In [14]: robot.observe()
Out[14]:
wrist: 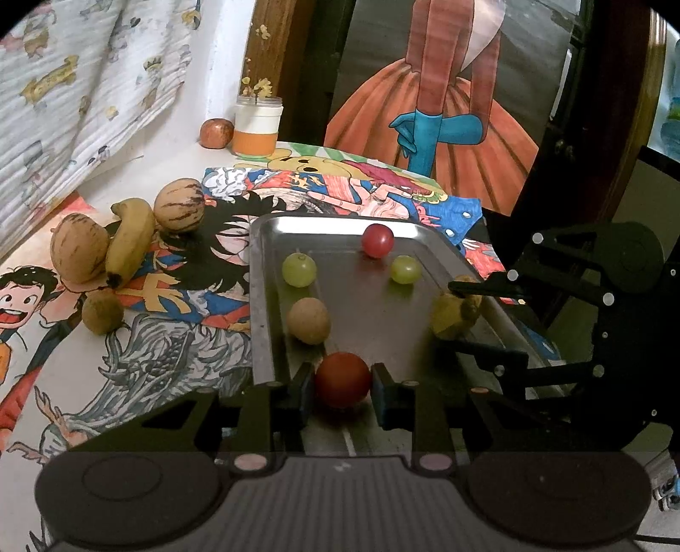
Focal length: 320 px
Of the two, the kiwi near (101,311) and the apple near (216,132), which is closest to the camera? the kiwi
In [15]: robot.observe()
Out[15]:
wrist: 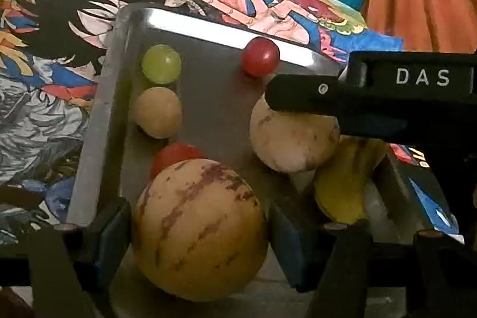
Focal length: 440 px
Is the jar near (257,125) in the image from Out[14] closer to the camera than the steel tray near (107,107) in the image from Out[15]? no
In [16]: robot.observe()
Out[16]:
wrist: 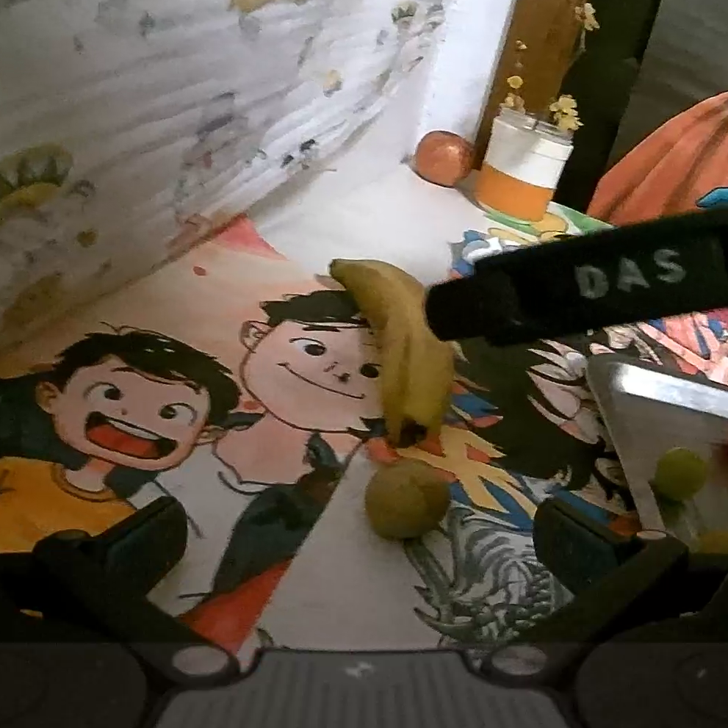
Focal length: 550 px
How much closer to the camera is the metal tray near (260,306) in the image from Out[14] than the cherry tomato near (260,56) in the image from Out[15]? 13.7 cm
